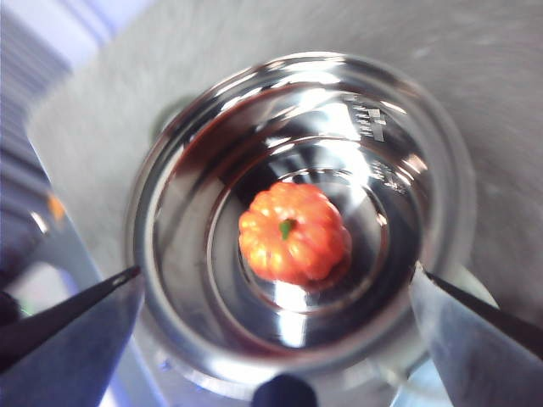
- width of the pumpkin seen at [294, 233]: 8.4 cm
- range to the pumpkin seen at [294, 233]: 26.8 cm
